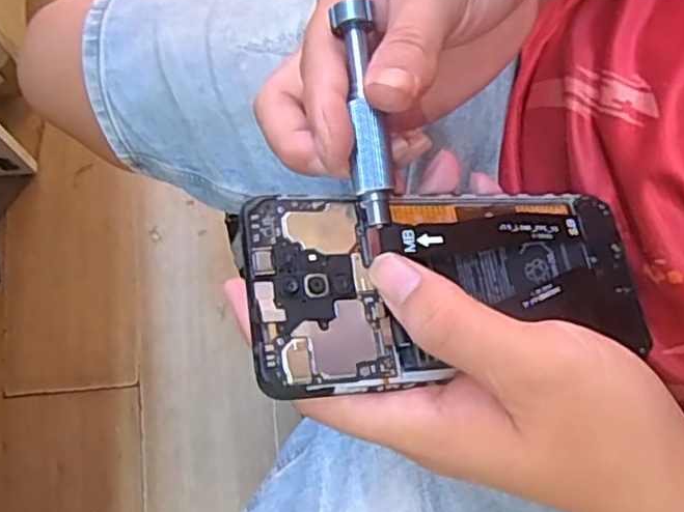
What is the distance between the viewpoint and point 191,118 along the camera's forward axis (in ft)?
1.55

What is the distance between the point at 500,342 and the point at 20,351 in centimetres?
90.8

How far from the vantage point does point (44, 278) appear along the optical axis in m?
1.00

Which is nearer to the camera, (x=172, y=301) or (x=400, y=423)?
(x=400, y=423)

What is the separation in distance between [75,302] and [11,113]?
31.8cm

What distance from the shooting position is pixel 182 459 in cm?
94.3

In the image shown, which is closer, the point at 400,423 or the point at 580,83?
the point at 400,423

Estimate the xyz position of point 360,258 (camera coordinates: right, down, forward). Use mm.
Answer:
(7, 1, 252)

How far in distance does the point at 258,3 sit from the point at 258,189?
126 mm

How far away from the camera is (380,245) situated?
0.25m

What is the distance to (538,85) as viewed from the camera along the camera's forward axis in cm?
38.0

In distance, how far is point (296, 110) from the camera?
0.903ft

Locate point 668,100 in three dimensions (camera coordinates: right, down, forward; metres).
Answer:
(0.135, -0.065, 0.291)

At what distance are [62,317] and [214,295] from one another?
0.739 ft

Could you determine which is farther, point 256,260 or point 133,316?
point 133,316

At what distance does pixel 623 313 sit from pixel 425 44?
0.13 m

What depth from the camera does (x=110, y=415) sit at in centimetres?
94.8

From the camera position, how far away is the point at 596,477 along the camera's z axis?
0.23m

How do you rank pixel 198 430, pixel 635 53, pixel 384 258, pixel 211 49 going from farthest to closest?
pixel 198 430 → pixel 211 49 → pixel 635 53 → pixel 384 258

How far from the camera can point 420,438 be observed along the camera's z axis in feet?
0.77

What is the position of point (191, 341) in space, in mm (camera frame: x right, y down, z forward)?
(-217, 123, 983)

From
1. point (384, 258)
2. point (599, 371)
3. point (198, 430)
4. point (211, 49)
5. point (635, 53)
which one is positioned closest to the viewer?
point (599, 371)

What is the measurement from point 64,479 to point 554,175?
82.8cm
